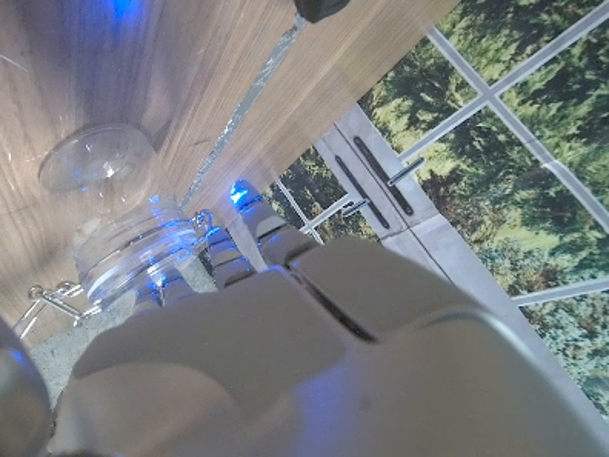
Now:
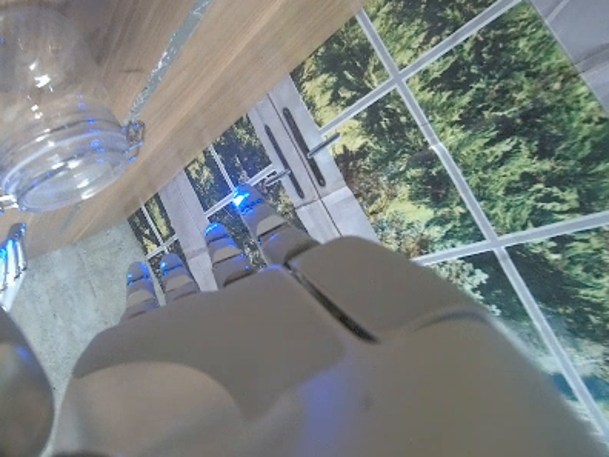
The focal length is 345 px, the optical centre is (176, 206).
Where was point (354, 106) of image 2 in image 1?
[438, 129]
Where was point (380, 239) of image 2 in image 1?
[490, 269]
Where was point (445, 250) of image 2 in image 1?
[582, 281]
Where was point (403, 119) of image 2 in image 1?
[502, 137]
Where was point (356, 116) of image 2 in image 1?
[441, 138]
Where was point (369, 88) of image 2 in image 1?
[454, 108]
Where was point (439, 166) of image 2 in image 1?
[558, 186]
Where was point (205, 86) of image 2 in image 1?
[270, 135]
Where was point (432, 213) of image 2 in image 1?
[557, 239]
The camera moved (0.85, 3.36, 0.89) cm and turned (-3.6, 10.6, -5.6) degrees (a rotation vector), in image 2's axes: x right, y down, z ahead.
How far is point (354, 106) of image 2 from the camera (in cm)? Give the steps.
Same point in image 1: (438, 129)
Lens distortion: small, but non-square pixels can throw off triangulation
Depth by eye ≈ 44.4 cm
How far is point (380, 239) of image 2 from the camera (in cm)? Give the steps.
Same point in image 1: (490, 269)
Lens distortion: small
Without the rotation = (490, 269) rotated by (3.6, -10.6, 5.6) degrees = (381, 263)
Disparity in y = 263 - 239 = 24 px
Pixels from centre = 263 - 206 = 57 px
Depth = (focal length × move down - pixels from centre × move ahead) / disparity = (345 × 3.36 - 57 × 0.89) / 24 = (1159.2 - 50.73) / 24 = 1108.47 / 24 = 46.2 cm
